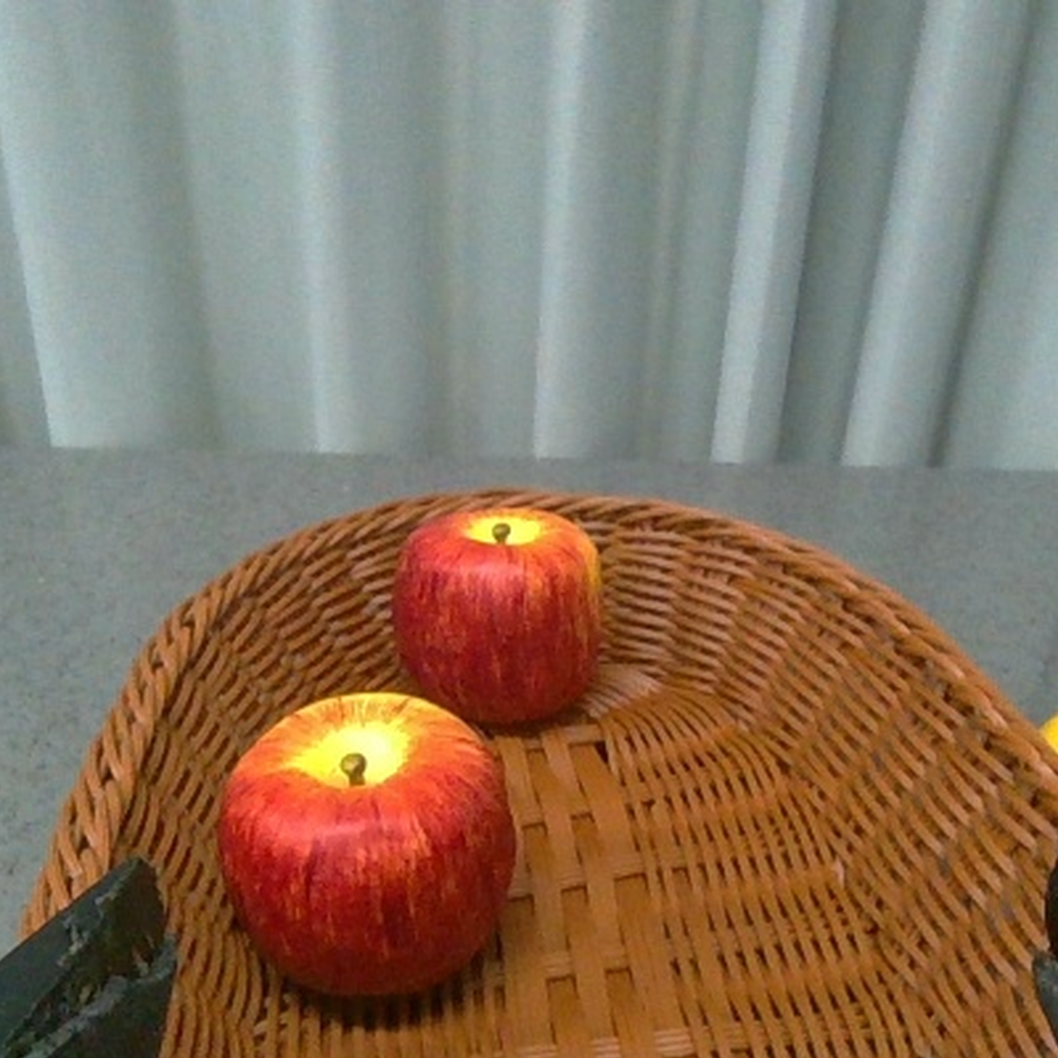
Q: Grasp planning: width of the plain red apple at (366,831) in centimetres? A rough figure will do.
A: 7 cm
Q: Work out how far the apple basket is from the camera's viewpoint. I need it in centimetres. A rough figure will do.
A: 26 cm
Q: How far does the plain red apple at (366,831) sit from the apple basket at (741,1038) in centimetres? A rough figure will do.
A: 11 cm
